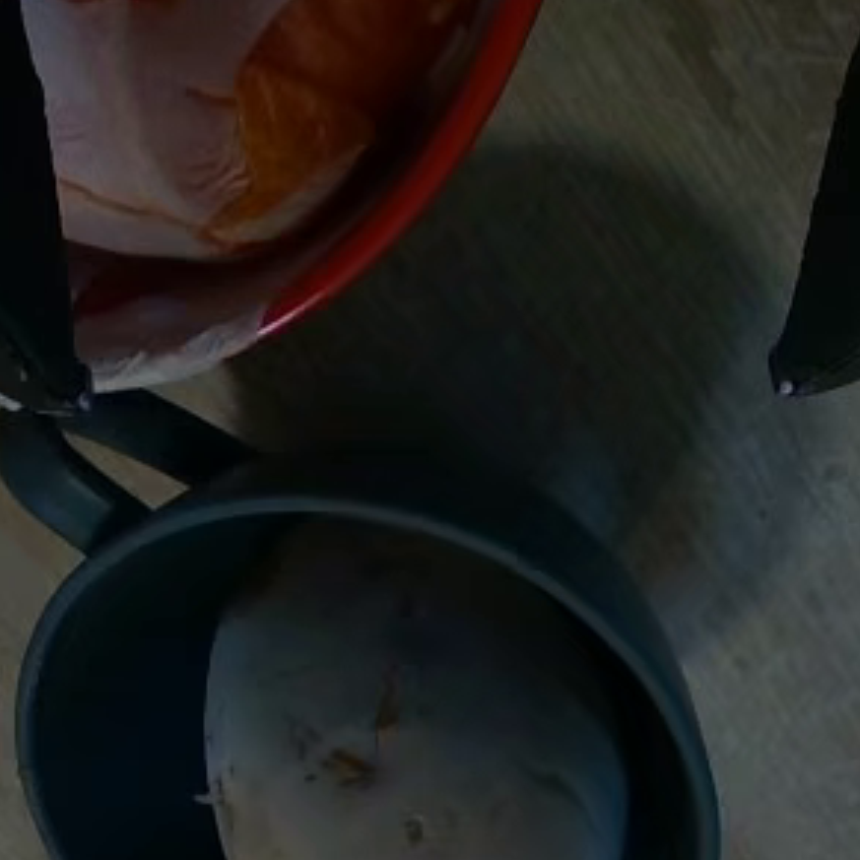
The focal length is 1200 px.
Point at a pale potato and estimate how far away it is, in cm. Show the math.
Position in the image: (400, 802)
Endpoints: (208, 775), (622, 775)
Size in pixels = 622 - 208 = 414 px
Physical size ≈ 6.3 cm
Distance from the camera = focal length · physical size / size in pixels = 1200 · 6.3 / 414 = 18.3 cm
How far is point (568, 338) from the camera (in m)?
0.208
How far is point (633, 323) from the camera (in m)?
0.204
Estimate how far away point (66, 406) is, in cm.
10.2
